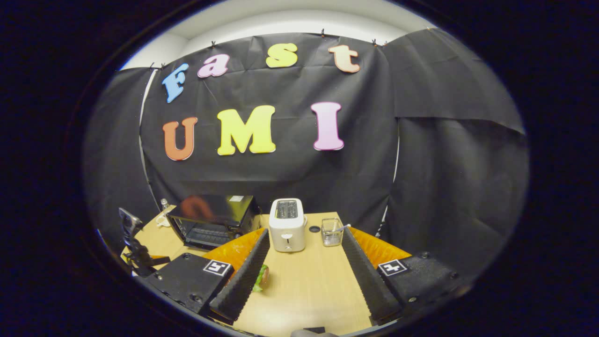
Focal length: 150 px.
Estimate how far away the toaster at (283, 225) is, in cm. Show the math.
Physical size ≈ 12.2 cm
Edges: (268, 225), (305, 225)
Size in pixels = 305 − 268 = 37 px
Distance = focal length × physical size ÷ size in pixels = 150 × 12.2 ÷ 37 = 49.5 cm
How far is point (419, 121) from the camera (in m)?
0.560
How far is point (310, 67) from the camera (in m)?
0.707
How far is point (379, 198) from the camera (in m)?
0.883
